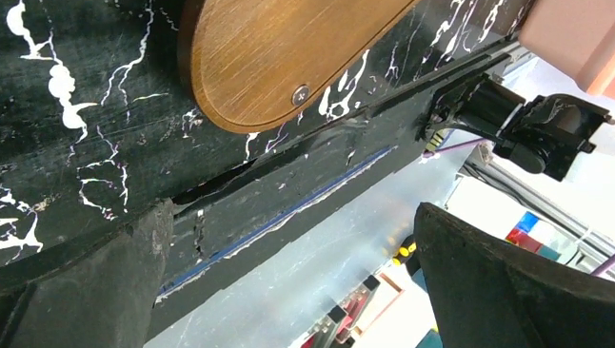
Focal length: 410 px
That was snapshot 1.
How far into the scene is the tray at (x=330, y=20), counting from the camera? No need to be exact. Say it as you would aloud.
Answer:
Nineteen centimetres
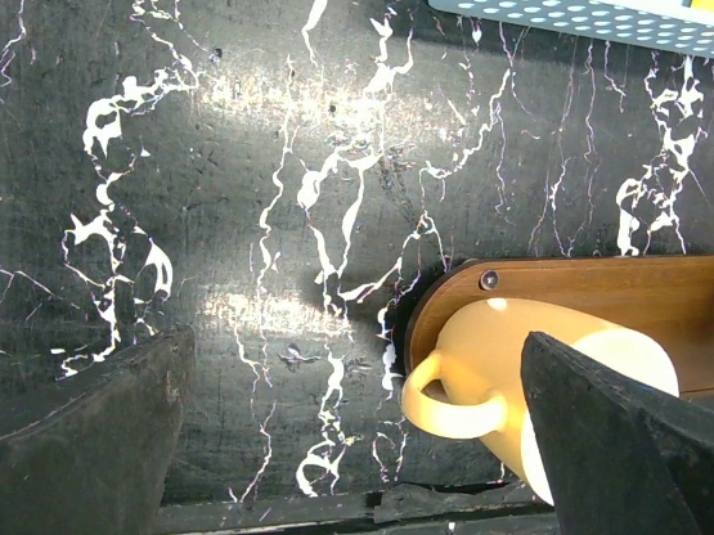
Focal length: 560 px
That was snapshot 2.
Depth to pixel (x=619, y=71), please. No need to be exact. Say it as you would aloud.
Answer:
Thirty-five centimetres
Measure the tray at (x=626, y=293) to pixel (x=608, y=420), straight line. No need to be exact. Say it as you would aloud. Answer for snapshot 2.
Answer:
Twenty-eight centimetres
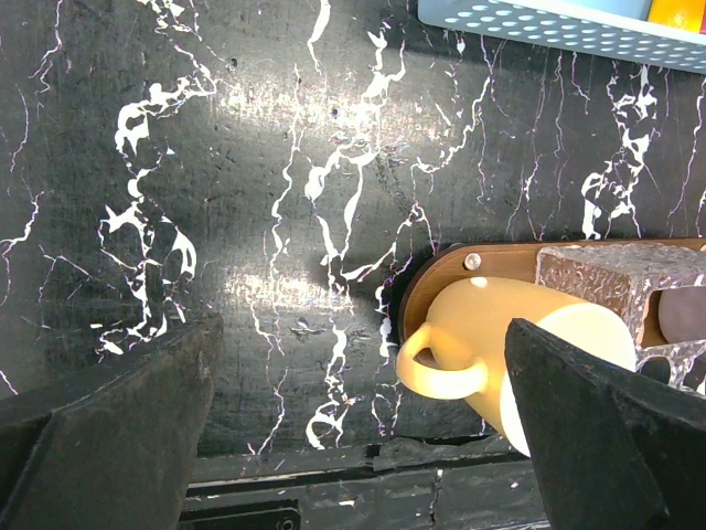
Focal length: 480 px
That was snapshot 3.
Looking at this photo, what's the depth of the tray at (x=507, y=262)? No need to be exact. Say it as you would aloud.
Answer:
Thirty-two centimetres
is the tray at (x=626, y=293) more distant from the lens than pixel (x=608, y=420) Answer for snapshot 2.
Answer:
Yes
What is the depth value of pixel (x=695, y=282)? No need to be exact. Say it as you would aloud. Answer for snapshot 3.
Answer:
Twenty-six centimetres
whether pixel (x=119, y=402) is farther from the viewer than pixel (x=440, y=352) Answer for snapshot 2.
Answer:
No
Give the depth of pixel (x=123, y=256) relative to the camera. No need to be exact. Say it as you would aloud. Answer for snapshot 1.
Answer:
Eleven centimetres
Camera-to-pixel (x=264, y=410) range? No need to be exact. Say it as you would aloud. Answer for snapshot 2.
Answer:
Thirty-two centimetres
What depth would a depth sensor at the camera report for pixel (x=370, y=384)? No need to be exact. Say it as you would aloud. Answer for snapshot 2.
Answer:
Thirty-four centimetres
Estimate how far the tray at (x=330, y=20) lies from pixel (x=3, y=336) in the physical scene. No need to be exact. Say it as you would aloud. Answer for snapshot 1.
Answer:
Seventeen centimetres
